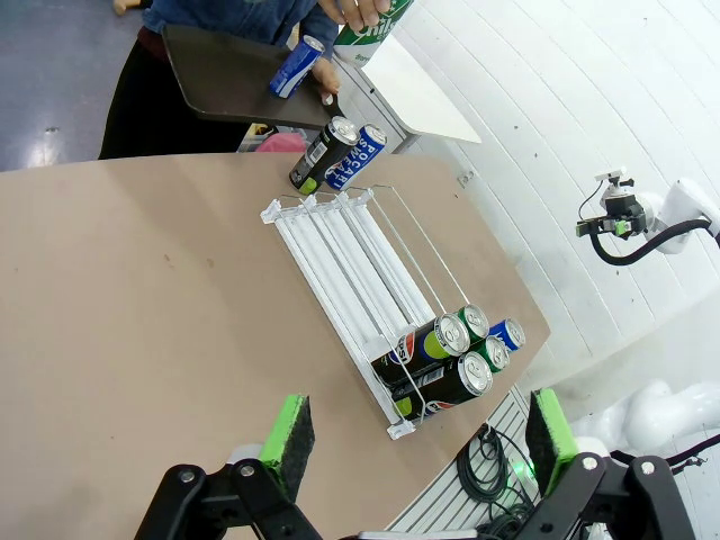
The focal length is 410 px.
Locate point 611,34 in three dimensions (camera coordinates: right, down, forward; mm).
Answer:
(1186, -1131, 1413)

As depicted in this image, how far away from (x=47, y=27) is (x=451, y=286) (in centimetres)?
251.3

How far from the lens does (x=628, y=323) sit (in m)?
1.649

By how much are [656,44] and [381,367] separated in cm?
192.3

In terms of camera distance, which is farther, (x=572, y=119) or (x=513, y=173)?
(x=513, y=173)

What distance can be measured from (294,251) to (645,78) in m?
1.811

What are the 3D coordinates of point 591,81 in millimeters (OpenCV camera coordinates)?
(1089, -907, 1547)

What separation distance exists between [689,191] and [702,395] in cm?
41.6

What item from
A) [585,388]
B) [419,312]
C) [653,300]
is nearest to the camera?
[419,312]

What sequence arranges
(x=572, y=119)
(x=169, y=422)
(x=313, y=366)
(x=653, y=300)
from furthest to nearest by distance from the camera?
(x=572, y=119) > (x=653, y=300) > (x=313, y=366) > (x=169, y=422)

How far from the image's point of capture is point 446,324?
0.485 m

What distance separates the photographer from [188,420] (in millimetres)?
382

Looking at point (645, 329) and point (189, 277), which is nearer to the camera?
point (189, 277)

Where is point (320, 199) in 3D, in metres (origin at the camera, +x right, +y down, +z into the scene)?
(-0.068, -0.130, 0.696)

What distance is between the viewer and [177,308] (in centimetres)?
43.8

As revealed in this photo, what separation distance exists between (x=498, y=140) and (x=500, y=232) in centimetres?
48.5

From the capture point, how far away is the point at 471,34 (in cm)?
188.4

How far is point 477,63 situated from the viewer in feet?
6.280

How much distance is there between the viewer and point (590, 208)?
1.715 meters

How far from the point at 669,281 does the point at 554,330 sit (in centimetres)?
67.4

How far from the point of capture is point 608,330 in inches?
68.22

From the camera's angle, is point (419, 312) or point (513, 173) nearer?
point (419, 312)

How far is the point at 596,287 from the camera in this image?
175.0 centimetres
